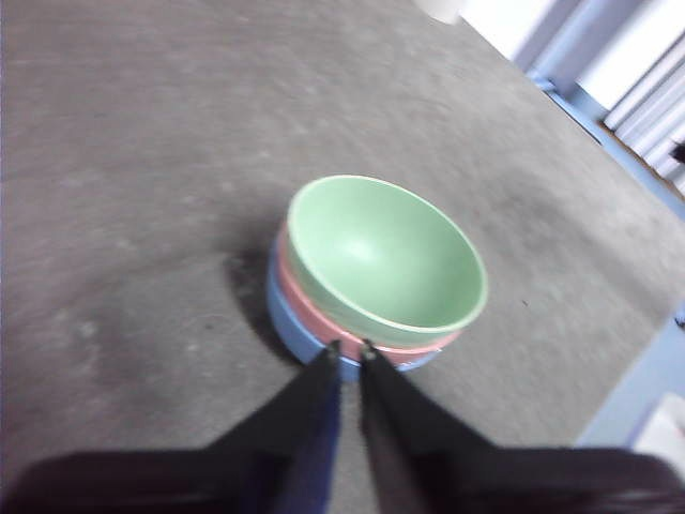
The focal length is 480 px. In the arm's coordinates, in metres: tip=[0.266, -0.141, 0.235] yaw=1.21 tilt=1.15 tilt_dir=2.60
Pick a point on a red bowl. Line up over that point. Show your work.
Red bowl: at (311, 315)
Where the gripper would land: below the picture
Error right in the picture ≈ 0.026 m
Error up in the picture ≈ 0.111 m
Picture right, in the arm's axes = (cos(yaw), sin(yaw)) = (cos(1.21), sin(1.21)) = (0.353, 0.936)
Picture up, in the arm's axes = (-sin(yaw), cos(yaw)) = (-0.936, 0.353)
Move = error right × picture right + error up × picture up = 0.026 × (0.353, 0.936) + 0.111 × (-0.936, 0.353) = (-0.095, 0.064) m
Target = tip + move = (0.266, -0.141) + (-0.095, 0.064) = (0.171, -0.077) m
Distance to move = √((-0.095)² + 0.064²) = 0.115 m
Lined up already (within 0.02 m)? 0.115 ≥ 0.02, so no
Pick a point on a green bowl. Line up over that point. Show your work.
Green bowl: at (382, 252)
Where the gripper would land: below the picture
Error right in the picture ≈ 0.097 m
Error up in the picture ≈ 0.224 m
Picture right, in the arm's axes = (cos(yaw), sin(yaw)) = (cos(1.21), sin(1.21)) = (0.353, 0.936)
Picture up, in the arm's axes = (-sin(yaw), cos(yaw)) = (-0.936, 0.353)
Move = error right × picture right + error up × picture up = 0.097 × (0.353, 0.936) + 0.224 × (-0.936, 0.353) = (-0.175, 0.170) m
Target = tip + move = (0.266, -0.141) + (-0.175, 0.170) = (0.091, 0.029) m
Distance to move = √((-0.175)² + 0.170²) = 0.244 m
Lined up already (within 0.02 m)? 0.244 ≥ 0.02, so no
